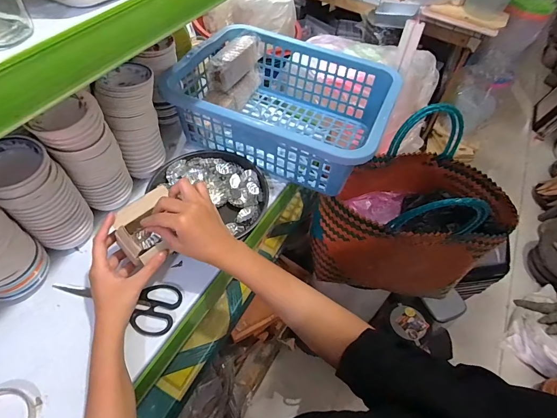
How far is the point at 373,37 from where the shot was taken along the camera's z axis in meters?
1.63

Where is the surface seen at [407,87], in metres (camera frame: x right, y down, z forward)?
(0.350, -0.328, 0.908)

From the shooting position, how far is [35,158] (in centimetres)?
45.5

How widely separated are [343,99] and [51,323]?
707 mm

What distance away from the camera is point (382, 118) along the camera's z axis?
0.59 metres

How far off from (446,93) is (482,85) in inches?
7.11

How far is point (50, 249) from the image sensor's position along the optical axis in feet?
1.74

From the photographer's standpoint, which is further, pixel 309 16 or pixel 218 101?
pixel 309 16

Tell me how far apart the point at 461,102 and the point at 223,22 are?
141.8cm

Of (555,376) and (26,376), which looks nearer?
(26,376)

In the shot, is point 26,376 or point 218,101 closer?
point 26,376

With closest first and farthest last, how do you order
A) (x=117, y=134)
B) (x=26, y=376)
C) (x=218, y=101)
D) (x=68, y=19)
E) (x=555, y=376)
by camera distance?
(x=68, y=19) < (x=26, y=376) < (x=117, y=134) < (x=218, y=101) < (x=555, y=376)

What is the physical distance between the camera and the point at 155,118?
0.60 metres

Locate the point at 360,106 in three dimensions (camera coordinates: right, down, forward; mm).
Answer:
(192, -239, 781)

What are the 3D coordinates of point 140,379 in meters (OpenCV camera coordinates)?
(-0.184, 0.227, 0.447)

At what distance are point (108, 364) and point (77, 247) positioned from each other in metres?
0.23

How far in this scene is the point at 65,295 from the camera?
0.51 metres

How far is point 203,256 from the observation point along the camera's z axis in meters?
0.45

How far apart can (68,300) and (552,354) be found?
5.691 feet

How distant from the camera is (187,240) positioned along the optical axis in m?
0.44

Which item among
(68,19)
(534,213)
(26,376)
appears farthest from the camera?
(534,213)

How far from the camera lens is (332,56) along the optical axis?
0.73 meters
